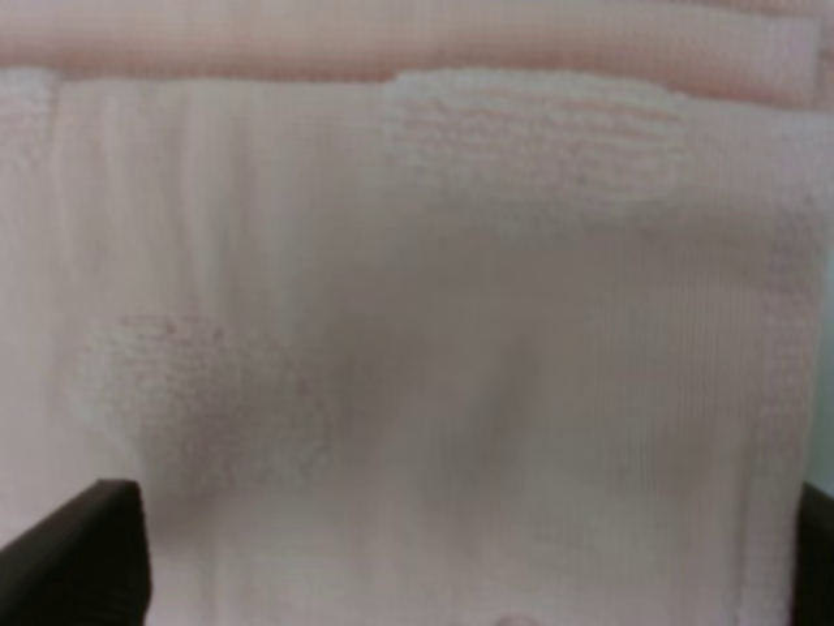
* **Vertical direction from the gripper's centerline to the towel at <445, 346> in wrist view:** up
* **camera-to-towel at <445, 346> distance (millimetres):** 114
